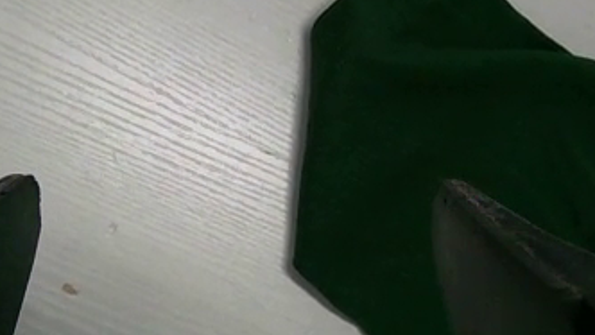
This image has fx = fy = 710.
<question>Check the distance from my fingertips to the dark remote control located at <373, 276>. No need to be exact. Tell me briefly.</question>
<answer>I can't tell, because I don't see any dark remote control.</answer>
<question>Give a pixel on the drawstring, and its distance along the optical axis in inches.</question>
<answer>There isn't a drawstring in this view.</answer>
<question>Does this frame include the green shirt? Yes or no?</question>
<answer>yes</answer>
